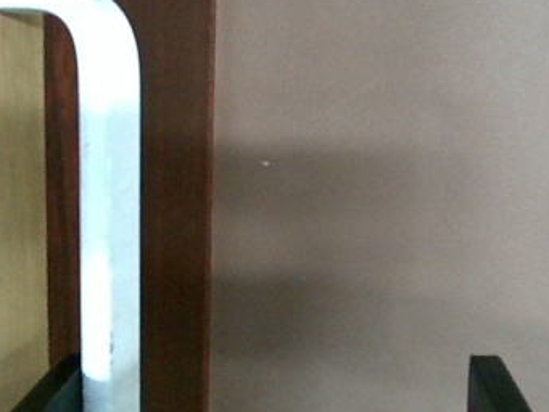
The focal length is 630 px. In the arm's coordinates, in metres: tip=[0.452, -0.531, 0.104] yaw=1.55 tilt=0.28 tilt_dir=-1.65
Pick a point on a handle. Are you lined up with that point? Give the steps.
Handle: pixel (99, 24)
Where the gripper would land: (373, 273)
Gap right in the picture ≈ -0.029 m
Gap up in the picture ≈ 0.092 m
Picture right, in the arm's axes = (cos(yaw), sin(yaw)) = (cos(1.55), sin(1.55)) = (0.021, 1.000)
Picture up, in the arm's axes = (-sin(yaw), cos(yaw)) = (-1.000, 0.021)
Move = gap right · picture right + gap up · picture up = -0.029 · (0.021, 1.000) + 0.092 · (-1.000, 0.021) = (-0.093, -0.027) m
New position = tip + move = (0.452, -0.531) + (-0.093, -0.027) = (0.359, -0.558) m
Distance to move = √((-0.093)² + (-0.027)²) = 0.097 m
Lined up (within 0.02 m)? 0.097 ≥ 0.02, so no
